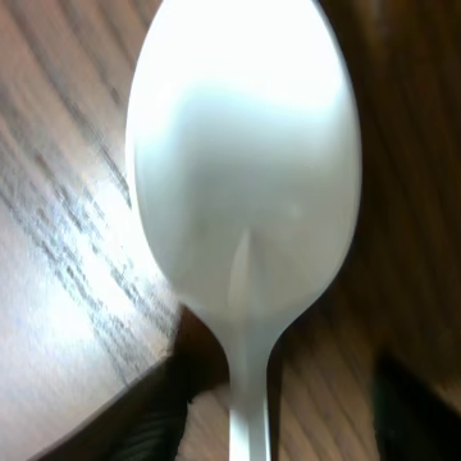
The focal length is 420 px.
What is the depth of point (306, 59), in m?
0.06
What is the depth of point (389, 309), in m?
0.09
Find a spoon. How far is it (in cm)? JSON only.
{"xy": [243, 126], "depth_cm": 6.6}
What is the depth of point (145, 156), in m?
0.07
